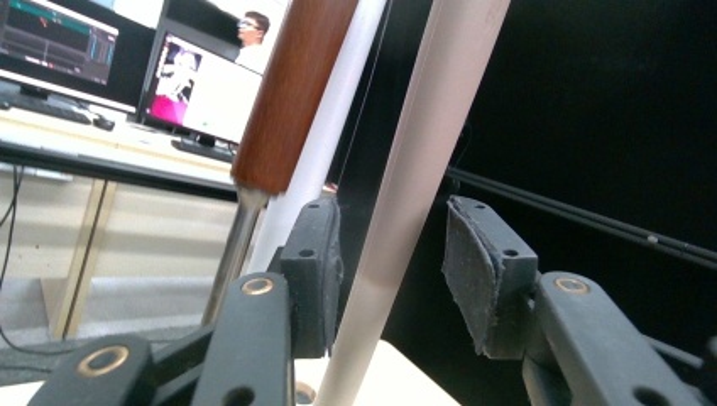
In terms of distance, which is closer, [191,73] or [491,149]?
[491,149]

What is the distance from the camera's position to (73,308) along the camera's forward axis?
1.243 metres

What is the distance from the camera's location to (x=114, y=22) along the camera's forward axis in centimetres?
130.8

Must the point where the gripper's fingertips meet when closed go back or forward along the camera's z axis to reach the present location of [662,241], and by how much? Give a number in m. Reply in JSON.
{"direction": "forward", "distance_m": 0.811}

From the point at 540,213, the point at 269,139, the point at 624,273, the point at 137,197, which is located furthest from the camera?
the point at 137,197

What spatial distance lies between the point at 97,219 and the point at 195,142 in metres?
0.521

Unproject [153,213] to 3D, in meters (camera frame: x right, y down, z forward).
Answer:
(-0.733, 0.041, 1.302)

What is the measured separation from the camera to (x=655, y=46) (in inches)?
38.44

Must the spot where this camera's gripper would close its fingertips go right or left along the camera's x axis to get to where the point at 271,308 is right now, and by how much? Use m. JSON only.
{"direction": "left", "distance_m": 0.026}

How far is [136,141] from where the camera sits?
125.2 cm

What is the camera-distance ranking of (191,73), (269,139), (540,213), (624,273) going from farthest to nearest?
(191,73) → (540,213) → (624,273) → (269,139)

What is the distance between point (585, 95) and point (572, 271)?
20.55 inches

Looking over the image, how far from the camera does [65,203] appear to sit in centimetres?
111.3

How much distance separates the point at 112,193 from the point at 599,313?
142.2cm

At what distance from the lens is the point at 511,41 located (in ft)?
4.085

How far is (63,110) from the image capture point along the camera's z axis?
1.257m

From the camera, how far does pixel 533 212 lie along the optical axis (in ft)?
3.797

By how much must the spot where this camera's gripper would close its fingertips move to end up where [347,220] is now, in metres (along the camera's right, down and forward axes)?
(-0.050, 0.063, 1.293)

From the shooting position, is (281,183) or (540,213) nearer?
(281,183)

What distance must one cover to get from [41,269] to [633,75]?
183.9 cm

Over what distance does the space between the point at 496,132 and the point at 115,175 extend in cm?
113.8

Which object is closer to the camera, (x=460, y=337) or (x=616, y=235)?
(x=616, y=235)

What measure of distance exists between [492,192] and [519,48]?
19.37 inches

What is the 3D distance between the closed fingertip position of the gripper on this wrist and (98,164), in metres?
0.931

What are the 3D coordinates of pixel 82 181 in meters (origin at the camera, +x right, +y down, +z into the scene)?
(-0.853, -0.064, 1.121)

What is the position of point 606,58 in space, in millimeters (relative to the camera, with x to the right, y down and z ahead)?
(719, -417, 1050)

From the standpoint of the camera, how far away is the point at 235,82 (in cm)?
157.6
